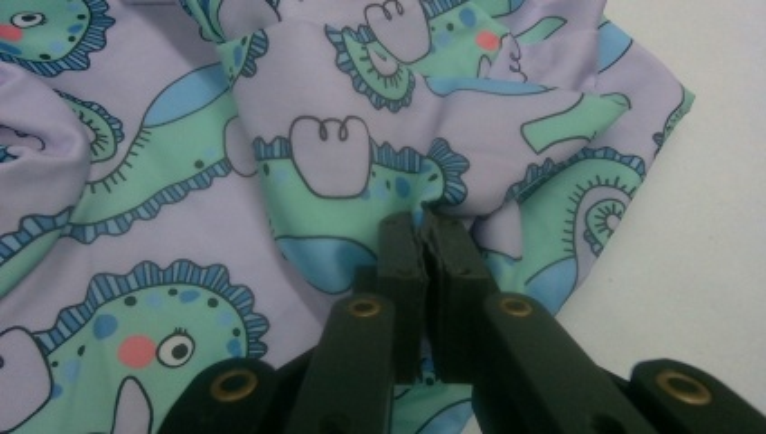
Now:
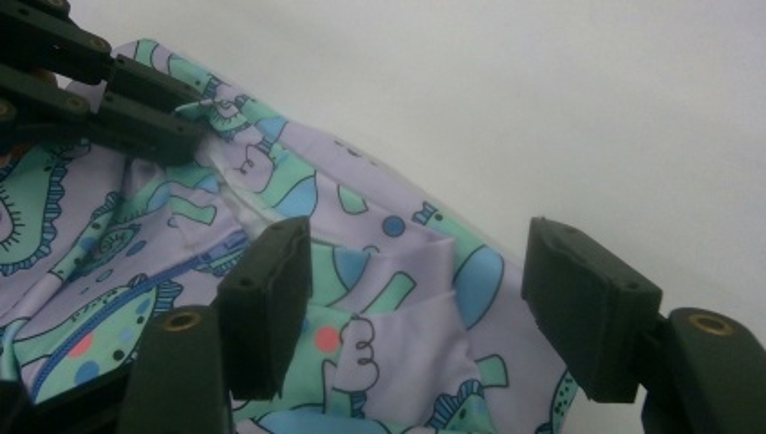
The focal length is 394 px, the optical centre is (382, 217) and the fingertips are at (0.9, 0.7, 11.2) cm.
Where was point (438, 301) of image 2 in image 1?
[587, 33]
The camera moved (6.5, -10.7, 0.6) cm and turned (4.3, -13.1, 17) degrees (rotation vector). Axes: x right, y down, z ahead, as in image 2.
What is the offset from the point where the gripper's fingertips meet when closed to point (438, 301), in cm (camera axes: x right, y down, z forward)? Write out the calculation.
Match in image 1: (587, 33)
Lens distortion: small
Corrected for the turn = (587, 33) rotated by (-4.3, 13.1, -17) degrees = (636, -26)
Shift in y = -26 - 301 = -327 px
Pixels from centre = -26 - 217 = -243 px
Depth = (focal length * move down - pixels from centre * move ahead) / shift = (394 * (-10.7) - (-243) * 0.6) / (-327) = (-4215.8 - (-145.8)) / (-327) = -4070 / (-327) = 12.4 cm
Right of the camera = (x - centre x) * depth / focal length = (438 - 382) * 12.4 / 394 = 1.8 cm
Down from the camera = (y - centre y) * depth / focal length = (301 - 217) * 12.4 / 394 = 2.6 cm
From the fingertips = (right, down, depth) - fingertips = (1.8, 2.6, 12.4) - (0.9, 0.7, 11.2) = (0.9, 1.9, 1.2) cm
If I closed now, would that point be between the fingertips? no
